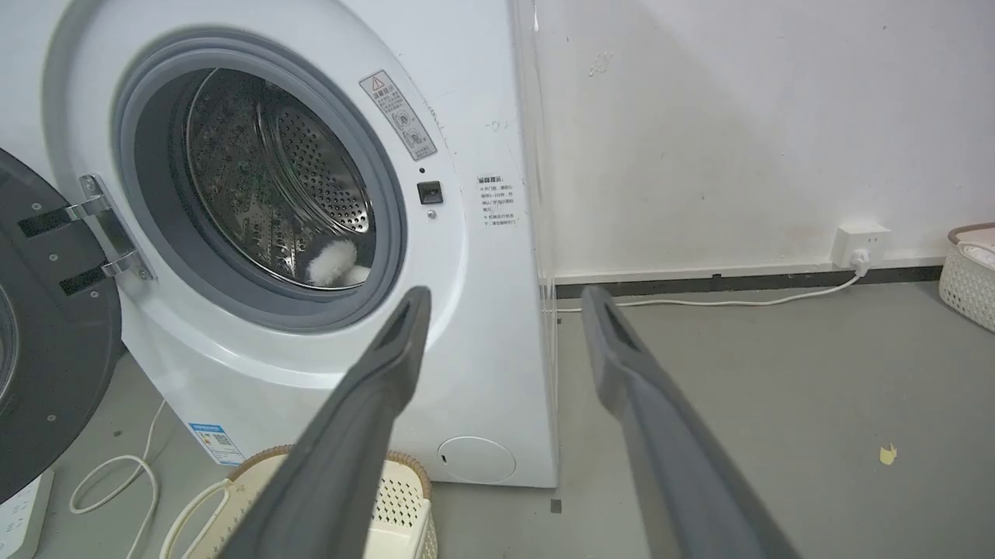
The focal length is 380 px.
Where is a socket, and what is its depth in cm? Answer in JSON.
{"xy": [858, 235], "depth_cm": 83.6}
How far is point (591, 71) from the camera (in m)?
0.790
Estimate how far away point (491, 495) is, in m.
0.650
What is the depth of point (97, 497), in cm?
74.0
